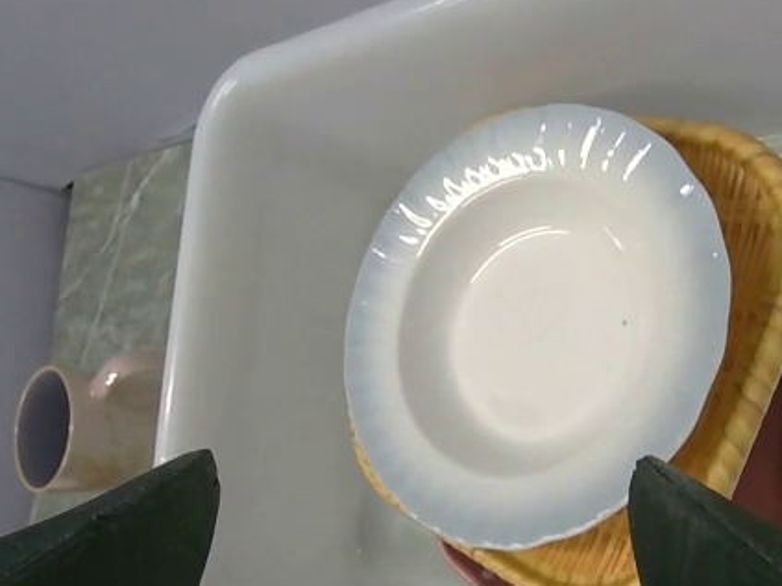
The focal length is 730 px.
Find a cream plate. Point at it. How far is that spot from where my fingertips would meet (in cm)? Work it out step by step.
Where the fingertips would meet: pixel (417, 472), depth ≈ 14.9 cm
Cream plate: pixel (537, 320), depth ≈ 31.2 cm
Ahead = object depth − fingertip depth = 31.2 − 14.9 = 16.3 cm
Right of the fingertips ≈ 4.5 cm
Down from the fingertips ≈ -4.5 cm
Distance = √(ahead² + right² + down²) = √(16.3² + 4.5² + (-4.5)²) = 17.5 cm
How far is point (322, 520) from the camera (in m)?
0.434
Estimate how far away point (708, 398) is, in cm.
24.4
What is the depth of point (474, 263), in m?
0.333
